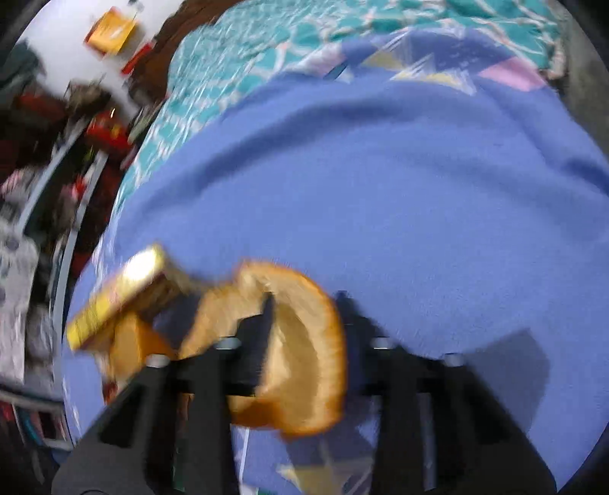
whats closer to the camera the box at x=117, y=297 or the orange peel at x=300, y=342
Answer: orange peel
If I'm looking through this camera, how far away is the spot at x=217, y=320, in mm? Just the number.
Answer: 118
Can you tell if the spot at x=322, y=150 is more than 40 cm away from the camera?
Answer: No
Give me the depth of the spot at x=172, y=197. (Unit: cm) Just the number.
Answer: 25.8
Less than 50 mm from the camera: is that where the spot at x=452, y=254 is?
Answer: No
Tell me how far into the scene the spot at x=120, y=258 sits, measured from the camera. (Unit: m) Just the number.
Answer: 0.296
